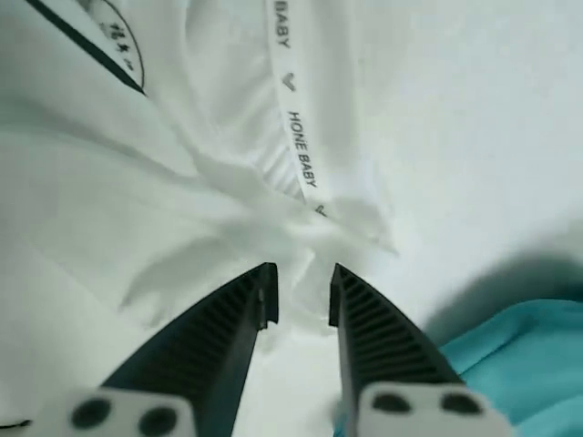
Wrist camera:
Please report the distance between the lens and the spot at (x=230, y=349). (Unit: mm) 95
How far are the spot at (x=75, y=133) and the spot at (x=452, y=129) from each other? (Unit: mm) 130
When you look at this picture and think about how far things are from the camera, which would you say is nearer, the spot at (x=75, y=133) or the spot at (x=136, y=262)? spot at (x=75, y=133)
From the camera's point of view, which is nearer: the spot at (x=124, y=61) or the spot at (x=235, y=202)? spot at (x=124, y=61)
